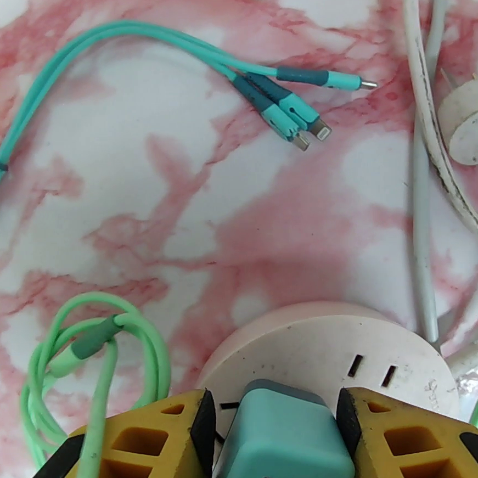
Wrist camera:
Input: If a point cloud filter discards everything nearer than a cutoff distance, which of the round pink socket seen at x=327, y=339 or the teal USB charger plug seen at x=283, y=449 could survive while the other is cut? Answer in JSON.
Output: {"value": "the round pink socket"}
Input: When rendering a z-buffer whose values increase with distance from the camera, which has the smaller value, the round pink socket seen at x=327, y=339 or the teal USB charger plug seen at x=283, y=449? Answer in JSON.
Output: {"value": "the teal USB charger plug"}
